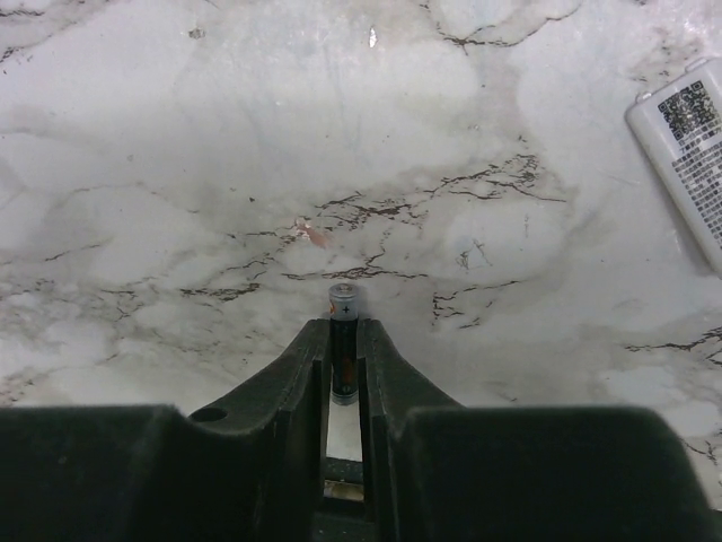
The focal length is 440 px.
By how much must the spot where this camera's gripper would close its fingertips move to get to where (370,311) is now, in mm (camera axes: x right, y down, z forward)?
(8, -7, 0)

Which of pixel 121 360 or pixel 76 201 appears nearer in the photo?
pixel 76 201

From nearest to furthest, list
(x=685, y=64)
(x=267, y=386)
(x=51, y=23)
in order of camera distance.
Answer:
(x=267, y=386) → (x=685, y=64) → (x=51, y=23)

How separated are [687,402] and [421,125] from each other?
122 mm

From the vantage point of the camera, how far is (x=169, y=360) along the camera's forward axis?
0.561 feet

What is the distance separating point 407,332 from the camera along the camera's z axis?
5.88 inches

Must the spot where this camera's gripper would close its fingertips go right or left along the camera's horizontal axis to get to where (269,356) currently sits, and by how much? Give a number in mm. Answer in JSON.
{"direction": "left", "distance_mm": 29}

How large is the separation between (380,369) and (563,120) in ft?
0.27

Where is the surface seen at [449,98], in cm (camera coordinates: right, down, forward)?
(2.4, -4.8, 12.2)

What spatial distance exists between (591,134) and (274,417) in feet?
0.36

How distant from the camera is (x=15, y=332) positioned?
0.18m

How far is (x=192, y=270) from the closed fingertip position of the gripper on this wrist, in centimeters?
5.8

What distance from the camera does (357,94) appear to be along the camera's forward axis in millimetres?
126

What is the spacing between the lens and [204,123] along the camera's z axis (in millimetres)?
136

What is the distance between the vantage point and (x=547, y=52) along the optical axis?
115mm

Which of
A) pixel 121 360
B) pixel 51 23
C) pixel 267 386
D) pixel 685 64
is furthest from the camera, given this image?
pixel 121 360

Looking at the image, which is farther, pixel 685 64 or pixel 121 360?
pixel 121 360

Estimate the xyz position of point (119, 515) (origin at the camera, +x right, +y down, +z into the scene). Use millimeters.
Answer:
(-17, 17, 30)

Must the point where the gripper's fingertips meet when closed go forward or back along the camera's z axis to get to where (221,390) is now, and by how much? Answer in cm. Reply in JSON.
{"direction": "forward", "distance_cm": 2.3}

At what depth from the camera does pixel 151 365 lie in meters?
0.17

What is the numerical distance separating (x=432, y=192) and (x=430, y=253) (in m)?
0.02

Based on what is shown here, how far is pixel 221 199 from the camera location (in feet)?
0.47

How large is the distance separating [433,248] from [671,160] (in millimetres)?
68

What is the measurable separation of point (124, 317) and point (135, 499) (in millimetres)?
155

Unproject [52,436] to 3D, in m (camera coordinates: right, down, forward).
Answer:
(-0.023, 0.012, 0.033)

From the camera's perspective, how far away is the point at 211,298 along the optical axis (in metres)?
0.16

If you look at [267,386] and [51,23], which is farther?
[51,23]
